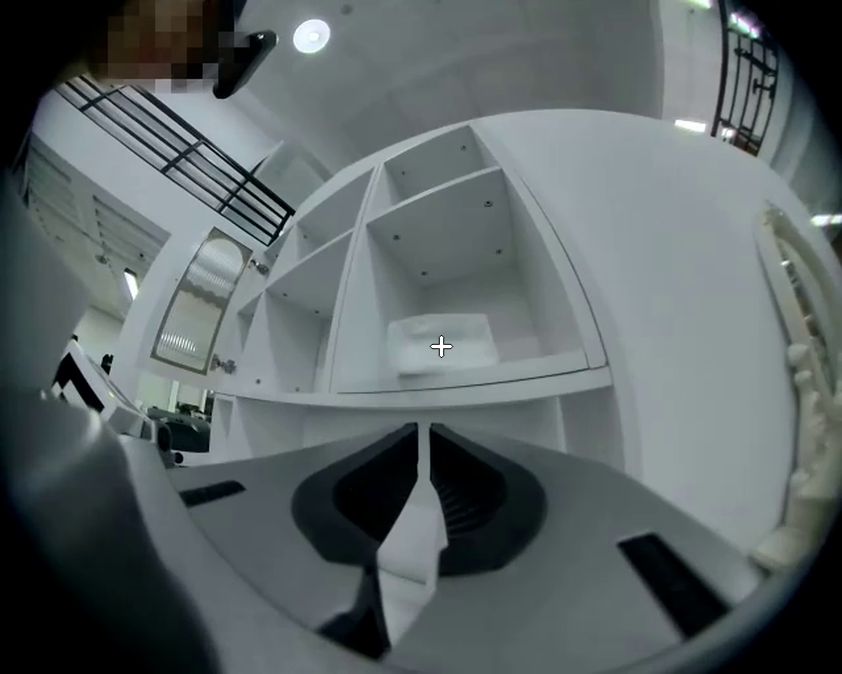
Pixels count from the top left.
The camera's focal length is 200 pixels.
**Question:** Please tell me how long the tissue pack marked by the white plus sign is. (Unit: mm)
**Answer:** 108 mm

